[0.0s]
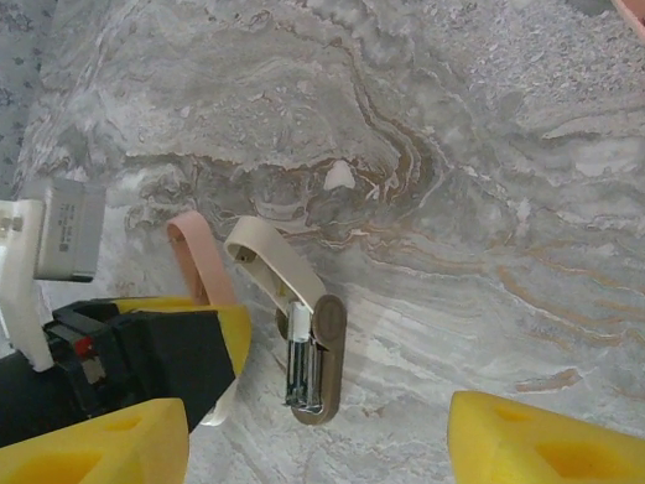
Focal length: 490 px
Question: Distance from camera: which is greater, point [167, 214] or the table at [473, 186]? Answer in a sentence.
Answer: For point [167, 214] versus the table at [473, 186], the deeper object is point [167, 214].

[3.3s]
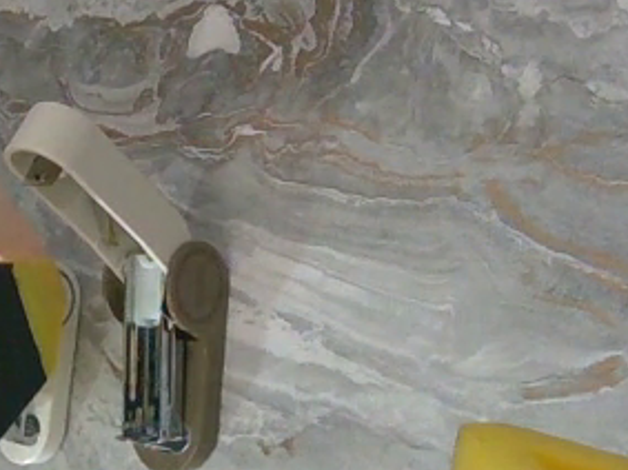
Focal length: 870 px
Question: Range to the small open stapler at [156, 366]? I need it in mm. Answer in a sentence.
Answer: Along the camera's viewing axis, the small open stapler at [156, 366] is 244 mm out.

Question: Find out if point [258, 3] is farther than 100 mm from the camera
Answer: yes

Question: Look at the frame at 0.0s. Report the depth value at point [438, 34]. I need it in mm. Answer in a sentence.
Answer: The camera sees point [438, 34] at a depth of 255 mm.

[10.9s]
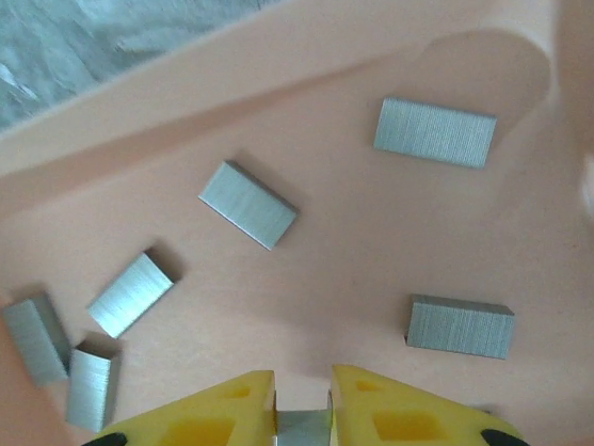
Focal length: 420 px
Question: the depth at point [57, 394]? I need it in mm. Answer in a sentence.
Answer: The estimated depth of point [57, 394] from the camera is 132 mm.

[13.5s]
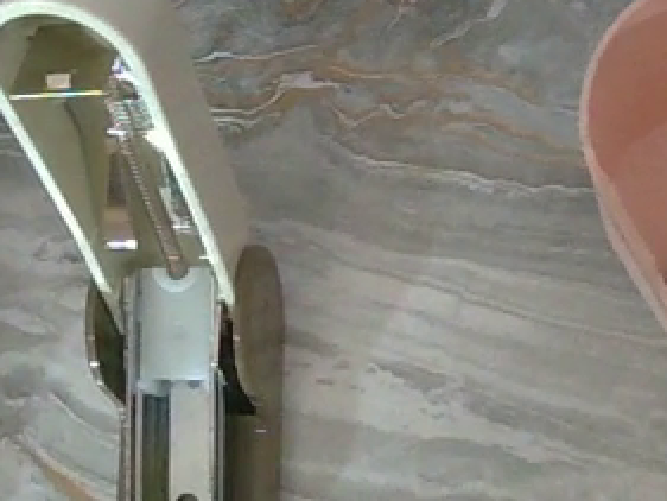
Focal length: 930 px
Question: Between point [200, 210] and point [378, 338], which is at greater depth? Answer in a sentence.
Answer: Of point [200, 210] and point [378, 338], the one with the larger depth is point [378, 338].

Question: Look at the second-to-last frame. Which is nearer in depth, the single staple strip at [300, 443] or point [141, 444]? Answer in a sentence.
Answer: Of the single staple strip at [300, 443] and point [141, 444], nearest the camera position is point [141, 444].

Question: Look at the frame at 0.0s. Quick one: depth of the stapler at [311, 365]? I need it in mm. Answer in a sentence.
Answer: In camera coordinates, the stapler at [311, 365] has a depth of 240 mm.

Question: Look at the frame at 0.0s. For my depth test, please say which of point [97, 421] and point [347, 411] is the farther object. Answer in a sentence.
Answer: Checking point [97, 421] against point [347, 411], the farther from the camera turns out to be point [347, 411].

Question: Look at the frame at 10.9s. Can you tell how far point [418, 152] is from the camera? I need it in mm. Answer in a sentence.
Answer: By my estimate, point [418, 152] is 101 mm from the camera.

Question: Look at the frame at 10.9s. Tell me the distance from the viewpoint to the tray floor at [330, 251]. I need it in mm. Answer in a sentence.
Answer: The camera's distance to the tray floor at [330, 251] comes out to 112 mm.

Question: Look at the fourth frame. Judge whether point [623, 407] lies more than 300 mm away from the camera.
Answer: no

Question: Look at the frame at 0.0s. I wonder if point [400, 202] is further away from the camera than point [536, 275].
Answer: yes

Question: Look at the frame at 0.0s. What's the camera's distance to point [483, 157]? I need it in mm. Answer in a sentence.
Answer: Point [483, 157] appears at a camera distance of 226 mm.

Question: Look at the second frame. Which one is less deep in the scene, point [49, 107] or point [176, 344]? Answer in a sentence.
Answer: Out of point [49, 107] and point [176, 344], closest to the camera is point [49, 107].

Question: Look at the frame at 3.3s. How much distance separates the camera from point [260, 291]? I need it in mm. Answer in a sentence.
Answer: Looking through the camera, point [260, 291] is about 251 mm away.

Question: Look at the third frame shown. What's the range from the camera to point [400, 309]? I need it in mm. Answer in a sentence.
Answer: The z-distance from the camera to point [400, 309] is 113 mm.

